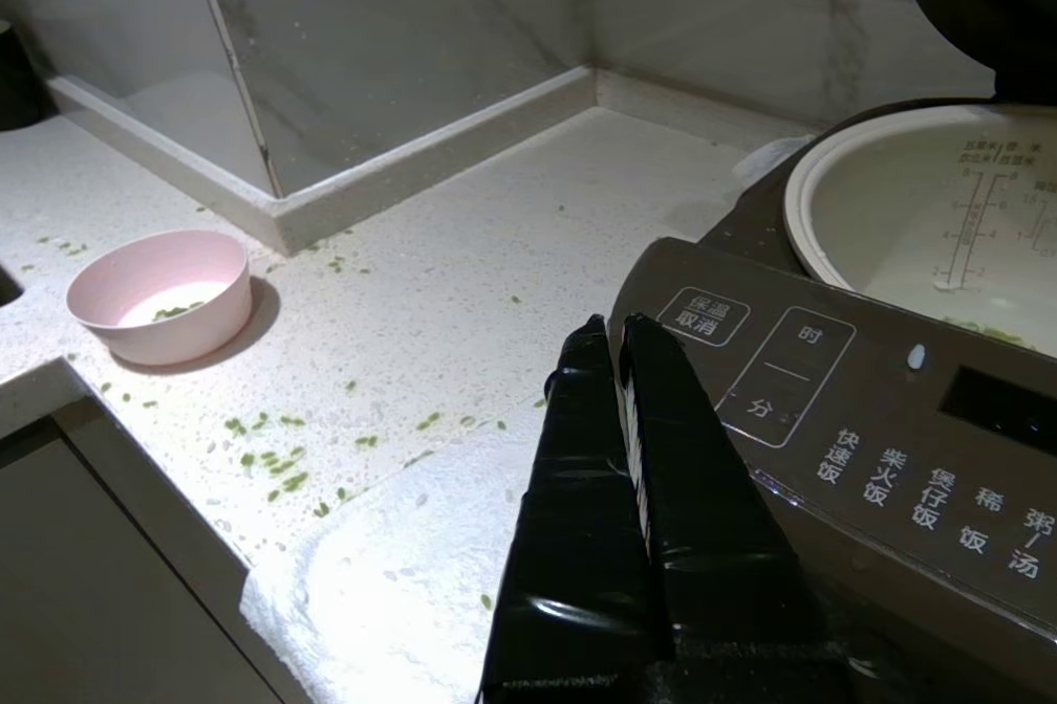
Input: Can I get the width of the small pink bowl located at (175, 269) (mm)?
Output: About 126 mm.
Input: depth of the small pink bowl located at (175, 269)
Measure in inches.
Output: About 20.8 in.
